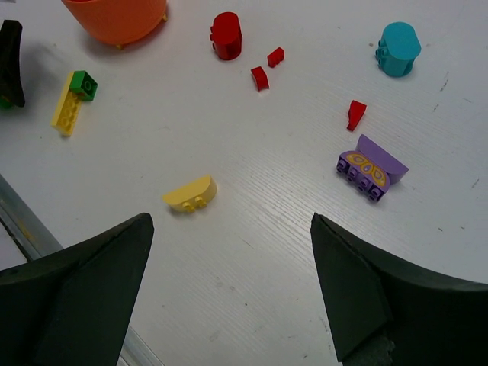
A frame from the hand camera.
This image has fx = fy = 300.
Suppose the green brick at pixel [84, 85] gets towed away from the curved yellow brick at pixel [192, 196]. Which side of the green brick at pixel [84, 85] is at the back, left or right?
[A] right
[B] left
A
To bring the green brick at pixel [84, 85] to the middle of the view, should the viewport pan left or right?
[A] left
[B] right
A
